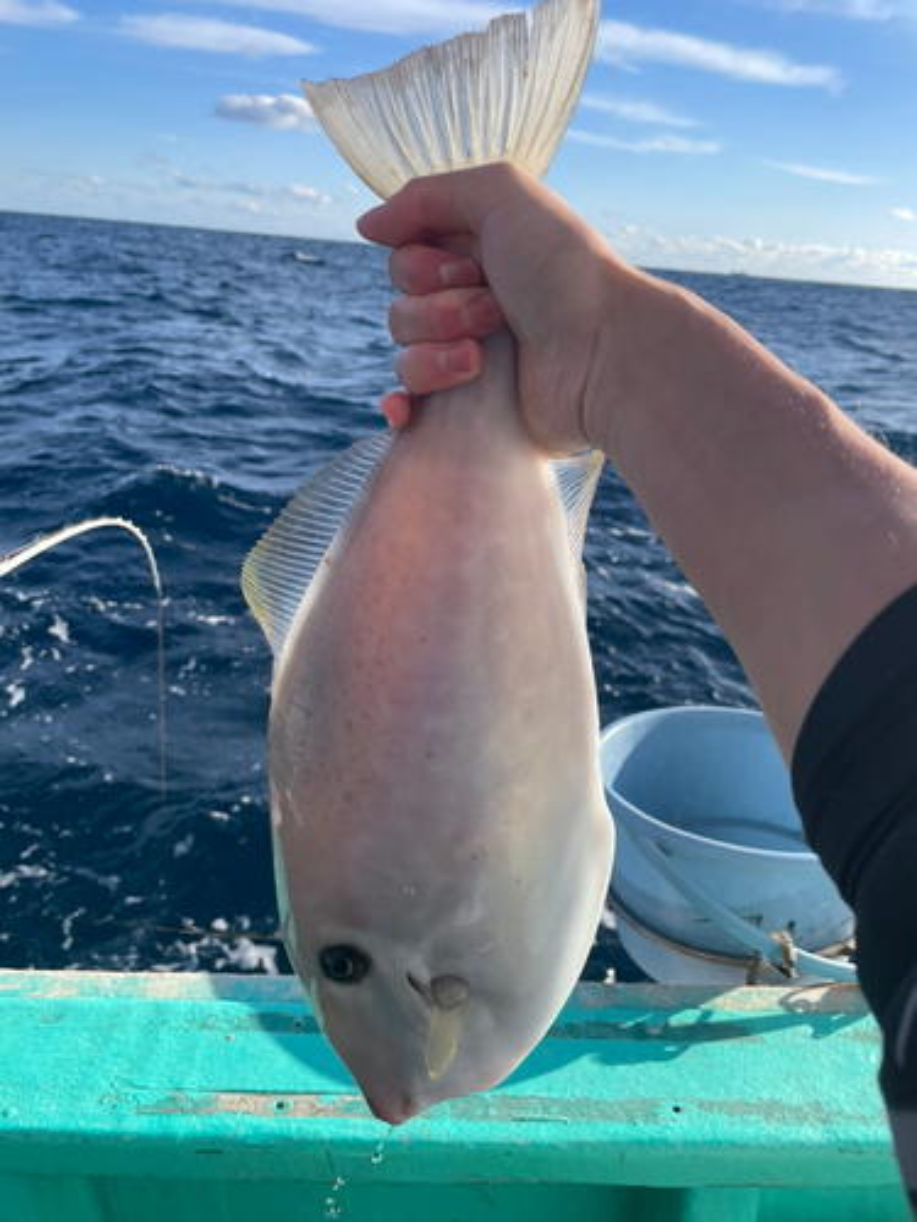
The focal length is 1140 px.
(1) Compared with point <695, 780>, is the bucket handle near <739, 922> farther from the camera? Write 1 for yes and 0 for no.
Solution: 0
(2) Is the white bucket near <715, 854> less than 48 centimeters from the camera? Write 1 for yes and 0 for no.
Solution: 0
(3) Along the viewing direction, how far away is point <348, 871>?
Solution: 55.0 centimeters
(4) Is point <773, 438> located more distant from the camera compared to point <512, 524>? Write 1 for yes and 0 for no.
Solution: 0
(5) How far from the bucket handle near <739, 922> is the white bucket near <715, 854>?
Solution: 8.6 centimeters
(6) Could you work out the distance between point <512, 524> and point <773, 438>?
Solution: 15.0 centimeters
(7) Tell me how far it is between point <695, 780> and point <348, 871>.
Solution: 86.7 centimeters
